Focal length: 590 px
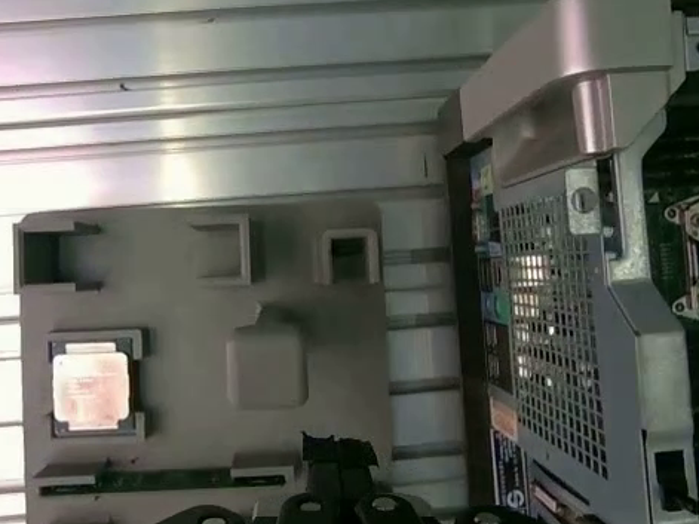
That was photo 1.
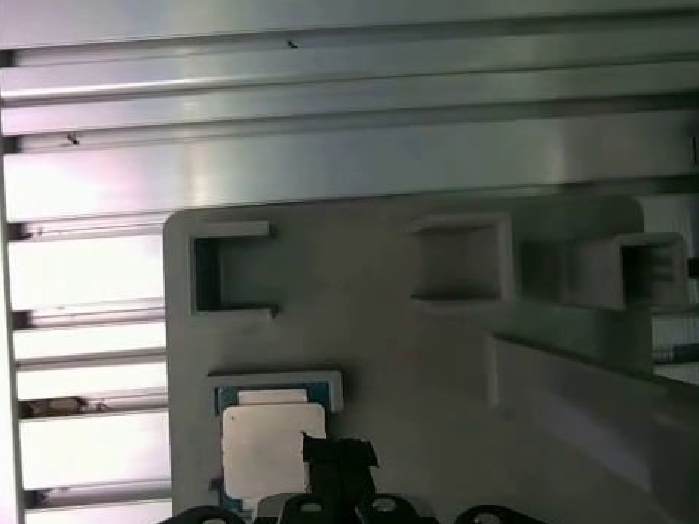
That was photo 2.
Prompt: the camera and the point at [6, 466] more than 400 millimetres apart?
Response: nope

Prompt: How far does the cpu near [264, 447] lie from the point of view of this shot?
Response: 242 millimetres

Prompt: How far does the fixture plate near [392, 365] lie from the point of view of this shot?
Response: 264 millimetres

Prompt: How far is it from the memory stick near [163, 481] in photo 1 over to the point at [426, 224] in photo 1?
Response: 218 millimetres

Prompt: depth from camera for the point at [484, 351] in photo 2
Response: 268 millimetres

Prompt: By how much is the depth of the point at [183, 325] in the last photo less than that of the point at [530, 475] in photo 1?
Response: 77 millimetres

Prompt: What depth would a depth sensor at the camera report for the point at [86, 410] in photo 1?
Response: 325 millimetres

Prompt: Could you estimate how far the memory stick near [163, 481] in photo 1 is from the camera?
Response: 334 millimetres

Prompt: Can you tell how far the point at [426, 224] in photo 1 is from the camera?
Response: 369 millimetres

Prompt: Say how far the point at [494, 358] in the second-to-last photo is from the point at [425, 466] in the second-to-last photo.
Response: 84 millimetres

